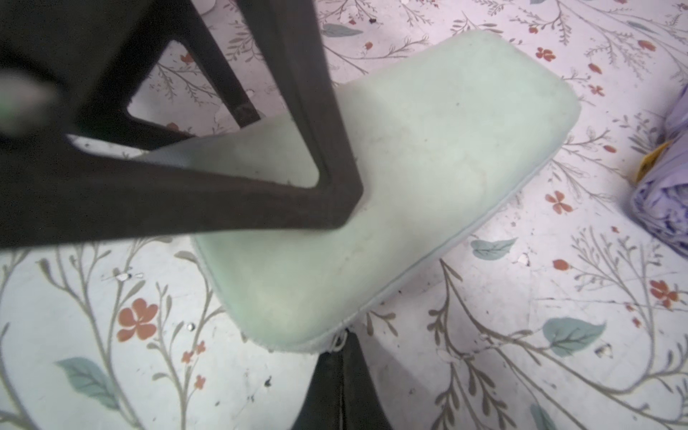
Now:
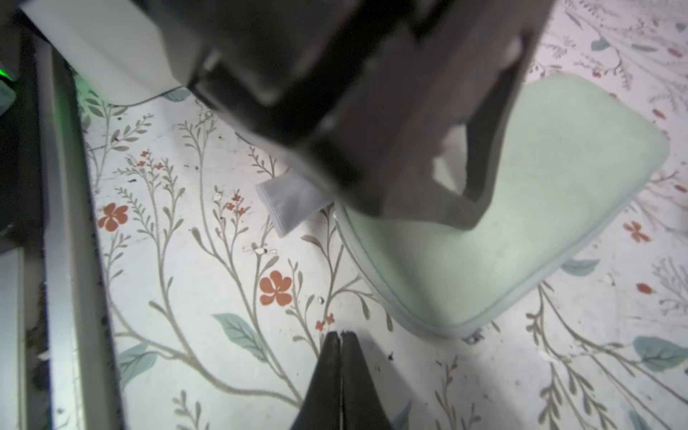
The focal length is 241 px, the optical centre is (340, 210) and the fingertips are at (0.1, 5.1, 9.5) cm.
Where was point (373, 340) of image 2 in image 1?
[249, 366]
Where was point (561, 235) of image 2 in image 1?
[445, 216]
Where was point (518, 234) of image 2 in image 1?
[388, 220]
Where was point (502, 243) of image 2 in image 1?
[367, 234]
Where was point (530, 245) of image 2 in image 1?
[399, 232]
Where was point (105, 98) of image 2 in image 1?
out of view
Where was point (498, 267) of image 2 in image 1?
[351, 265]
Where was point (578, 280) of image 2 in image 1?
[491, 264]
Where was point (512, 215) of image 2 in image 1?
[386, 198]
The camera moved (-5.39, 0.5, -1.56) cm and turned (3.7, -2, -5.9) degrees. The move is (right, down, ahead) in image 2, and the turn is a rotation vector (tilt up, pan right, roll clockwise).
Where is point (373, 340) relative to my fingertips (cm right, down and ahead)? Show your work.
Same point in image 1: (249, 366)
Lens distortion: small
Without the rotation = (249, 366) rotated by (-3.7, 2, 5.9) degrees = (238, 376)
Disparity in x = 238 - 373 = -135 px
Pixels from centre = 238 - 340 = -102 px
Depth = (focal length * move right - pixels from centre * move ahead) / disparity = (241 * (-5.39) - (-102) * (-1.56)) / (-135) = (-1298.99 - 159.12) / (-135) = -1458.11 / (-135) = 10.8 cm
Right of the camera: about 1.5 cm
Down from the camera: about 5.4 cm
From the fingertips = (right, down, depth) - fingertips = (1.5, 5.4, 10.8) - (0.1, 5.1, 9.5) = (1.4, 0.3, 1.3) cm
Between the fingers? maybe
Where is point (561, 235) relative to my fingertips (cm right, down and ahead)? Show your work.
Same point in image 1: (445, 216)
Lens distortion: small
Without the rotation = (445, 216) rotated by (-3.7, 2, 5.9) degrees = (454, 243)
Disparity in x = 454 - 561 = -107 px
Pixels from centre = 454 - 340 = 114 px
Depth = (focal length * move right - pixels from centre * move ahead) / disparity = (241 * (-5.39) - 114 * (-1.56)) / (-107) = (-1298.99 - (-177.84)) / (-107) = -1121.15 / (-107) = 10.5 cm
Right of the camera = (x - centre x) * depth / focal length = (561 - 340) * 10.5 / 241 = 9.6 cm
Down from the camera = (y - centre y) * depth / focal length = (235 - 210) * 10.5 / 241 = 1.1 cm
From the fingertips = (right, down, depth) - fingertips = (9.6, 1.1, 10.5) - (0.1, 5.1, 9.5) = (9.5, -4.0, 1.0) cm
Between the fingers? no
